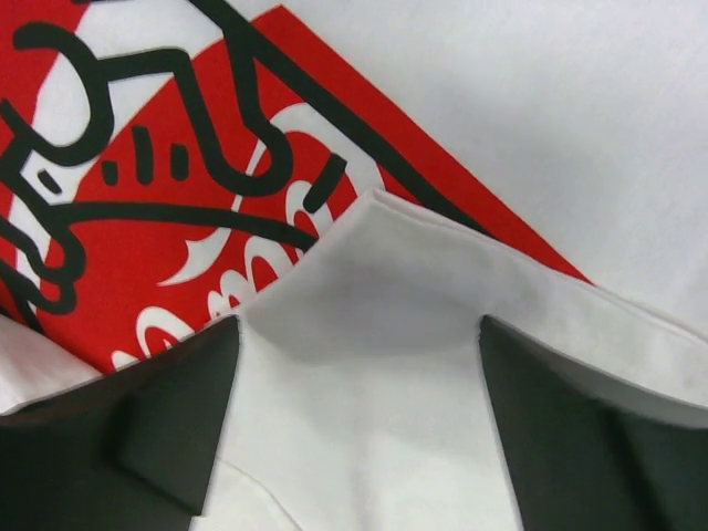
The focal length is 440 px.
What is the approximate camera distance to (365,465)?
20.6 cm

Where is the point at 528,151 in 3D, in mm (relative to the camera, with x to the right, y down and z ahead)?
(51, -37, 133)

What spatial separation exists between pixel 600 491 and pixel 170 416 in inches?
3.35

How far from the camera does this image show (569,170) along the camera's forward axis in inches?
5.30

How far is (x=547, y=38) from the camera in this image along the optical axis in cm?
11.9

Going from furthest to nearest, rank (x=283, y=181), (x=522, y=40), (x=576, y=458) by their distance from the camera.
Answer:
(x=283, y=181) > (x=522, y=40) > (x=576, y=458)

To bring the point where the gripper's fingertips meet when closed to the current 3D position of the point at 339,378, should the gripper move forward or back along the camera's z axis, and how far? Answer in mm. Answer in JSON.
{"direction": "forward", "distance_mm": 34}

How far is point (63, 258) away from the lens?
0.166 m

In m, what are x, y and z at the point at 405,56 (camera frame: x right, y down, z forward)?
(0.012, -0.062, 0.124)

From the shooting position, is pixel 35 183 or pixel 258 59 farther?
pixel 35 183

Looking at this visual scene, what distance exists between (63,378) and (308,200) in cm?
14.4

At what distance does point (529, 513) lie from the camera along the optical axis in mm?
104

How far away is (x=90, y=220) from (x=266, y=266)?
66 millimetres

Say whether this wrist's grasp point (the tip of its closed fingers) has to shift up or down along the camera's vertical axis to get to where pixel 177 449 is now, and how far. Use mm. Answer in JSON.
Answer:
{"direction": "down", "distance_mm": 22}

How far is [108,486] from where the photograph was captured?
0.235ft

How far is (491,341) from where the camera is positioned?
13.4 centimetres

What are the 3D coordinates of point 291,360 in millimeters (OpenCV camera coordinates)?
(-30, 36, 180)

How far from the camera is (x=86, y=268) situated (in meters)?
0.167

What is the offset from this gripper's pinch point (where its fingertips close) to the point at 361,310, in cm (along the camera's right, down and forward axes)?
(0.1, -0.4, 1.6)

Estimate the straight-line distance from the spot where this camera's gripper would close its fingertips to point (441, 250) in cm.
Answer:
3.8

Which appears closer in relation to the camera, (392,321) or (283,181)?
(283,181)

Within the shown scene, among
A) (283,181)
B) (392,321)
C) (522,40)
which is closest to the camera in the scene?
(522,40)

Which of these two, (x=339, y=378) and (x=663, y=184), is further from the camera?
(x=339, y=378)

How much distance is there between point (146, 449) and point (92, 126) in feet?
0.362

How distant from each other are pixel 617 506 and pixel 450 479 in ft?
0.488

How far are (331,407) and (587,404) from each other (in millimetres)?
131

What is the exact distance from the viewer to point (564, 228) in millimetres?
143
